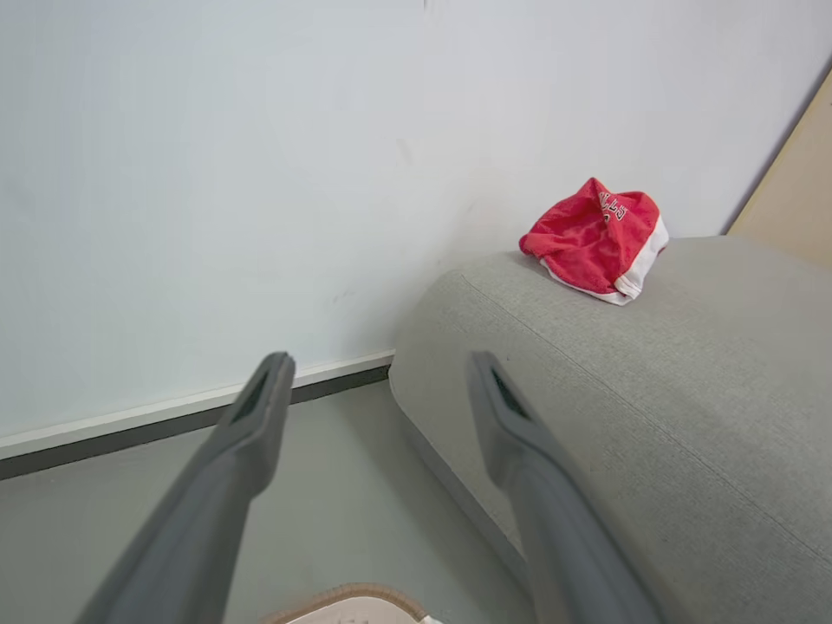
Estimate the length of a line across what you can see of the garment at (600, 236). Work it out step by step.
Physical span ≈ 14.3 cm
Edge pixels: (549, 209), (651, 264)
Span in the image = sqrt((651 - 549)^2 + (264 - 209)^2) = 116 px
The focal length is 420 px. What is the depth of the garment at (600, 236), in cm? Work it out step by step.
Depth = focal length * physical span / span in the image = 420 * 14.3 / 116 = 51.8 cm
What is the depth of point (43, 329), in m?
0.45
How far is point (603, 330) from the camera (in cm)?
45.0
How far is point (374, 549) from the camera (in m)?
0.56
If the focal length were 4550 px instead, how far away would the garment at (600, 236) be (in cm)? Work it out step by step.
Depth = focal length * physical span / span in the image = 4550 * 14.3 / 116 = 560.9 cm
